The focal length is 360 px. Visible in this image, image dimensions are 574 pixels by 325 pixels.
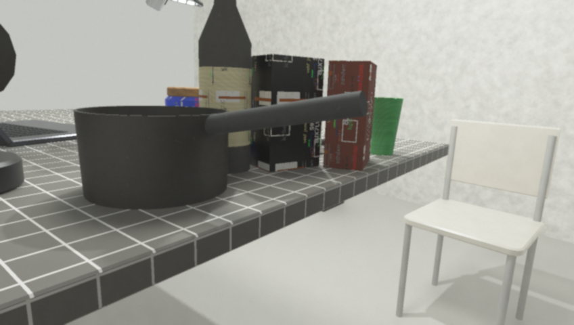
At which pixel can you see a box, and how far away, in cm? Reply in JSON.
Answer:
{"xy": [350, 132], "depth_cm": 56.5}

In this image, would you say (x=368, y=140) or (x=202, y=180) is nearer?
(x=202, y=180)

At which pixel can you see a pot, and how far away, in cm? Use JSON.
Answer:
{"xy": [179, 147], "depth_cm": 36.5}

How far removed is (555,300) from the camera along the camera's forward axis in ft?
5.777

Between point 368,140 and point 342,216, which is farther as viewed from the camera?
point 342,216

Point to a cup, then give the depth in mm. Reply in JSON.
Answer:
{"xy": [385, 124], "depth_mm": 695}

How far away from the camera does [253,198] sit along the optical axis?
0.414 meters

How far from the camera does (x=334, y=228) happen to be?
2.570 m

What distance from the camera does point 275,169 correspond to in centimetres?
54.7

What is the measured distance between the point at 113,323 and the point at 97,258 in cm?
147.8

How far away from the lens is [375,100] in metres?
0.692

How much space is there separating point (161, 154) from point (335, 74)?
30.8cm

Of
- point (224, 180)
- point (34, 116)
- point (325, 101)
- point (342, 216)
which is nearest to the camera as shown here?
point (325, 101)

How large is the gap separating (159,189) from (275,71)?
0.804 ft

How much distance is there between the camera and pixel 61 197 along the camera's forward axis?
0.397 meters

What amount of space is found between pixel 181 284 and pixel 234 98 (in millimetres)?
1531

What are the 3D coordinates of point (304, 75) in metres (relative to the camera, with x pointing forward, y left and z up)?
(0.546, -0.026, 0.131)

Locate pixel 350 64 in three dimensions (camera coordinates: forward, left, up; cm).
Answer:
(54.6, -9.6, 14.8)

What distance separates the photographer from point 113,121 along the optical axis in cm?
34.6

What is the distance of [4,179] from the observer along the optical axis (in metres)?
0.398
